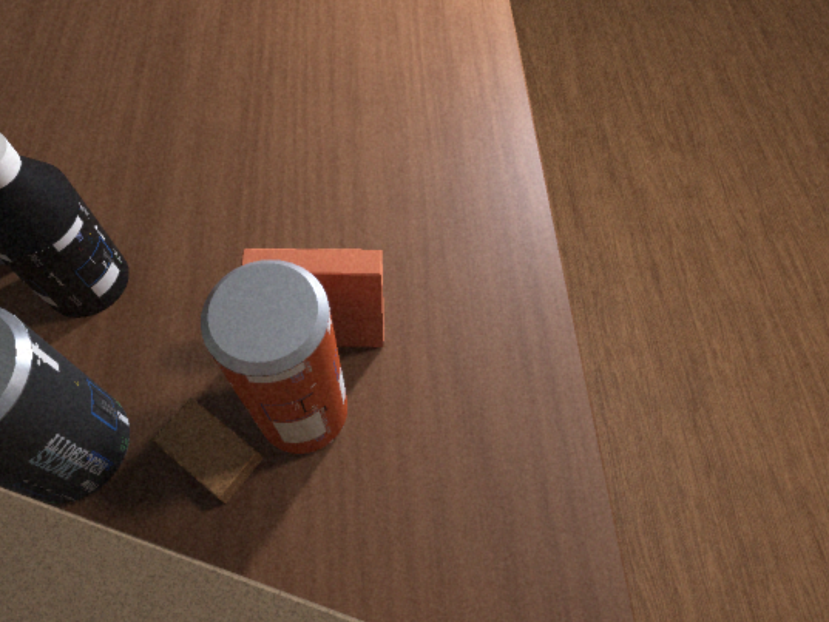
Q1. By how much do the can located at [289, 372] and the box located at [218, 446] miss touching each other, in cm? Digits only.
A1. 0.9

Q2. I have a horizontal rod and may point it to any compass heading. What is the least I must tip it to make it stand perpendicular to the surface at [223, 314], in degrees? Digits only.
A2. 90

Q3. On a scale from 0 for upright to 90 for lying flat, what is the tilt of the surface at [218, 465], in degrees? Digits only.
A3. 90

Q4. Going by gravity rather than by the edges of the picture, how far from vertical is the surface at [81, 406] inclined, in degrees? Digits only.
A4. 0

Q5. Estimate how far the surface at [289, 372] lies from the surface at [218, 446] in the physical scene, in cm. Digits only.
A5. 12.2

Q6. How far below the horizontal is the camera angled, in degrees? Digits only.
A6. 64

